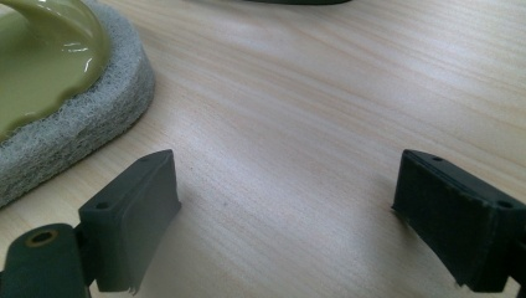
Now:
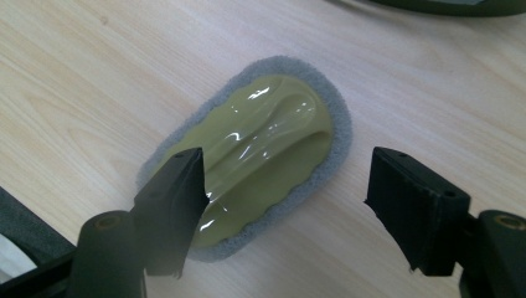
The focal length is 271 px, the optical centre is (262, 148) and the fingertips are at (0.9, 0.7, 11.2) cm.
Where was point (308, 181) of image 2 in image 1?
[53, 116]
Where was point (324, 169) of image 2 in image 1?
[88, 102]
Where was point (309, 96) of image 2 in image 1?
out of view
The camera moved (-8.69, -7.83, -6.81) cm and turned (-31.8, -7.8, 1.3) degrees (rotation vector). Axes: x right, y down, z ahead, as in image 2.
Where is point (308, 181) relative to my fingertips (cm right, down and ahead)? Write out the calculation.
Same point in image 1: (53, 116)
Lens distortion: small
Corrected for the turn = (53, 116) rotated by (31.8, 7.8, -1.3) degrees = (63, -48)
Shift in x = 63 - 308 = -245 px
Pixels from centre = 63 - 262 = -199 px
Depth = (focal length * move right - pixels from centre * move ahead) / shift = (271 * (-8.69) - (-199) * (-6.81)) / (-245) = (-2354.99 - 1355.19) / (-245) = -3710.18 / (-245) = 15.1 cm
Right of the camera = (x - centre x) * depth / focal length = (308 - 262) * 15.1 / 271 = 2.6 cm
Down from the camera = (y - centre y) * depth / focal length = (181 - 148) * 15.1 / 271 = 1.8 cm
Offset = (right, down, depth) - fingertips = (2.6, 1.8, 15.1) - (0.9, 0.7, 11.2) = (1.7, 1.1, 3.9) cm
Between the fingers? no
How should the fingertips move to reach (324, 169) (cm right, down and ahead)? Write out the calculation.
Same point in image 1: (88, 102)
Lens distortion: small
Corrected for the turn = (88, 102) rotated by (31.8, 7.8, -1.3) degrees = (93, -72)
Shift in y = -72 - 169 = -241 px
Pixels from centre = -72 - 148 = -220 px
Depth = (focal length * move down - pixels from centre * move ahead) / shift = (271 * (-7.83) - (-220) * (-6.81)) / (-241) = (-2121.93 - 1498.2) / (-241) = -3620.13 / (-241) = 15.0 cm
Right of the camera = (x - centre x) * depth / focal length = (324 - 262) * 15.0 / 271 = 3.4 cm
Down from the camera = (y - centre y) * depth / focal length = (169 - 148) * 15.0 / 271 = 1.2 cm
Offset = (right, down, depth) - fingertips = (3.4, 1.2, 15.0) - (0.9, 0.7, 11.2) = (2.5, 0.5, 3.8) cm
Between the fingers? no
